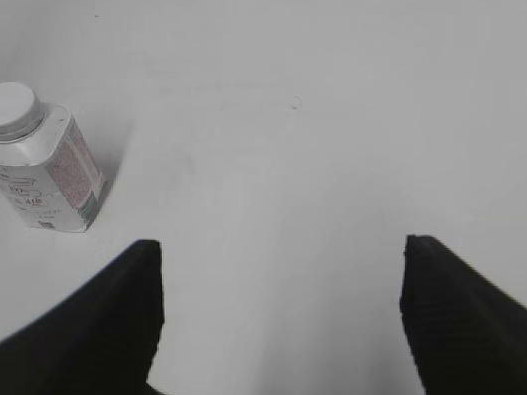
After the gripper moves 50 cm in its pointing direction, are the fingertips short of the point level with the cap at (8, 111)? no
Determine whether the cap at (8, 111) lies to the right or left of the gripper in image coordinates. left
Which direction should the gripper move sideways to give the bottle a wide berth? right
